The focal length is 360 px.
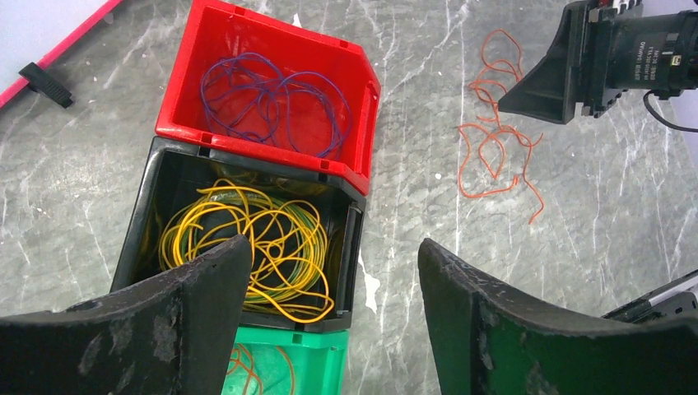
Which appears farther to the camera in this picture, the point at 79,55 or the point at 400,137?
the point at 400,137

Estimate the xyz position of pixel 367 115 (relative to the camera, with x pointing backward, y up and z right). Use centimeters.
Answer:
(-35.3, 8.4, 1.9)

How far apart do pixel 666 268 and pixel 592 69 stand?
1.270ft

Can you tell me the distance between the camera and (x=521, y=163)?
0.453m

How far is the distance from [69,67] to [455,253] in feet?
1.356

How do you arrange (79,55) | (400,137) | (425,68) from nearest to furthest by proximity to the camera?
(79,55) → (400,137) → (425,68)

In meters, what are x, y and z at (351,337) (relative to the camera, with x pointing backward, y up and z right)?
(-0.345, -0.134, 0.004)

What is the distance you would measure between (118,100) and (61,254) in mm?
139

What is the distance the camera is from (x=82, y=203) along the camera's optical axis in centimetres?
29.2

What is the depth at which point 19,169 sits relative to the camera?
282 mm

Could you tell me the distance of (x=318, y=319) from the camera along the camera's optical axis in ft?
0.863

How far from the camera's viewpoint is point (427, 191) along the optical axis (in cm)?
40.1

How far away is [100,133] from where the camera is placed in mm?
305

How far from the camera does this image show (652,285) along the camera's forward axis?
0.493m

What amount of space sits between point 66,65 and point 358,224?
0.953ft

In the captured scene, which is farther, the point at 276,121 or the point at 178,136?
the point at 276,121

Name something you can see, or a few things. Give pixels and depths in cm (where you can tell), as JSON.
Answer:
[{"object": "red bin", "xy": [363, 123], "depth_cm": 34.4}, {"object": "black bin", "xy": [136, 223], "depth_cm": 23.2}, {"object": "green bin", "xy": [313, 355]}]

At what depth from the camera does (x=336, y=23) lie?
40.0cm
